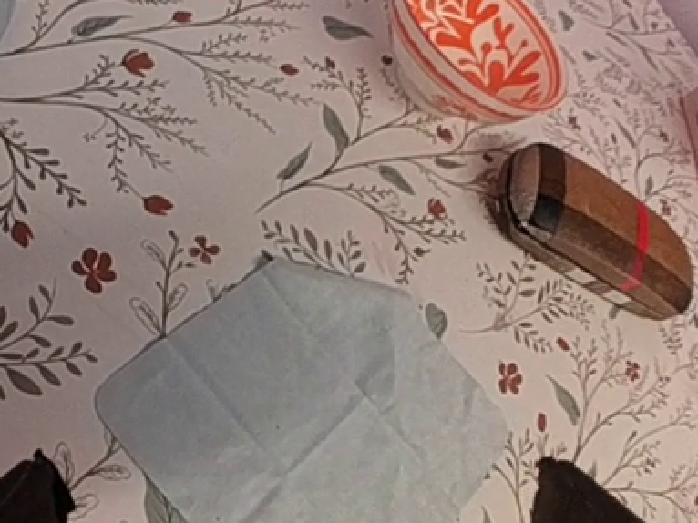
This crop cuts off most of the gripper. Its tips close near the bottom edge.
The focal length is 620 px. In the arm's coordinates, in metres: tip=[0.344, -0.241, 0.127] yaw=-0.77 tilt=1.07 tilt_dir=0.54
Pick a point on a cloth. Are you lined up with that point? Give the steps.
Cloth: at (305, 421)
Spot straight below the gripper: (143, 515)
Gap right in the image ≈ 0.060 m
Gap up in the image ≈ 0.040 m
Image right, in the arm's axes = (cos(yaw), sin(yaw)) = (cos(-0.77), sin(-0.77)) = (0.718, -0.696)
Image up, in the arm's axes = (-sin(yaw), cos(yaw)) = (0.696, 0.718)
Move = gap right × image right + gap up × image up = 0.060 × (0.718, -0.696) + 0.040 × (0.696, 0.718) = (0.071, -0.013) m
Target = tip + move = (0.344, -0.241) + (0.071, -0.013) = (0.415, -0.254) m
Distance to move = √(0.071² + (-0.013)²) = 0.072 m
Lined up (within 0.02 m)? 0.072 ≥ 0.02, so no
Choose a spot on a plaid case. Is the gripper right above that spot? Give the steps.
Plaid case: at (576, 221)
Spot straight below the gripper: (143, 515)
Gap right in the image ≈ 0.201 m
Gap up in the image ≈ 0.142 m
Image right, in the arm's axes = (cos(yaw), sin(yaw)) = (cos(-0.77), sin(-0.77)) = (0.718, -0.696)
Image up, in the arm's axes = (-sin(yaw), cos(yaw)) = (0.696, 0.718)
Move = gap right × image right + gap up × image up = 0.201 × (0.718, -0.696) + 0.142 × (0.696, 0.718) = (0.243, -0.038) m
Target = tip + move = (0.344, -0.241) + (0.243, -0.038) = (0.587, -0.279) m
Distance to move = √(0.243² + (-0.038)²) = 0.246 m
Lined up (within 0.02 m)? 0.246 ≥ 0.02, so no
